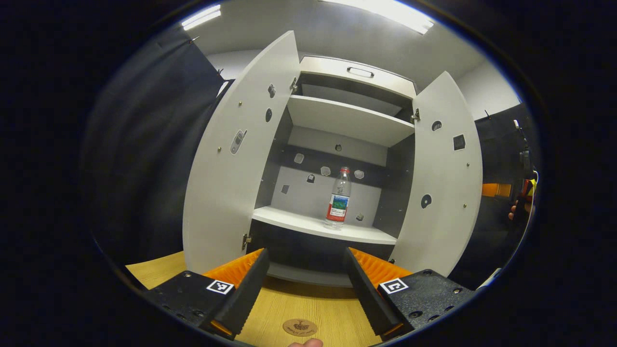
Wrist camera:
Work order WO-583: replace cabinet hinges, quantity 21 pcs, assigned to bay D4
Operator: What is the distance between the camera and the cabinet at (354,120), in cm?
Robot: 54.2
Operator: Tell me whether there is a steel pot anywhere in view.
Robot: No, there isn't one.
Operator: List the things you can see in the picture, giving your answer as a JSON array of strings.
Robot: ["white cabinet with open doors", "clear plastic bottle", "shelves", "gripper fingers", "black and white square markers", "wooden surface", "ceiling lights", "dark curtain"]
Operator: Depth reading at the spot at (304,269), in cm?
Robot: 48.9
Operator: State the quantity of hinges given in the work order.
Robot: The work order gives a quantity of 21 pcs.
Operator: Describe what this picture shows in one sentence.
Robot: A wide-angle view from a gripper shows an open white cabinet with a clear bottle standing on one of its shelves.
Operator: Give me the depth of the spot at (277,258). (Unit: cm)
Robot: 53.1
